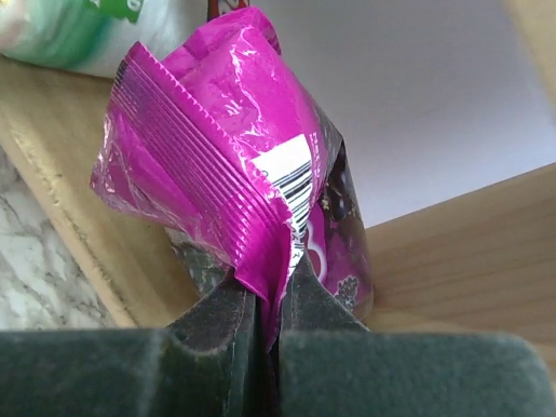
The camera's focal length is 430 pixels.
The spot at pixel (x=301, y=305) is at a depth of 92 mm.
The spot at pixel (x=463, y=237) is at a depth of 230 mm.
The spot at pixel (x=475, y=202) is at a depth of 267 mm.
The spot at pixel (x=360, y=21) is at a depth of 352 mm.
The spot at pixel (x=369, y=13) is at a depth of 345 mm.
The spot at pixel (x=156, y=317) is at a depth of 226 mm.
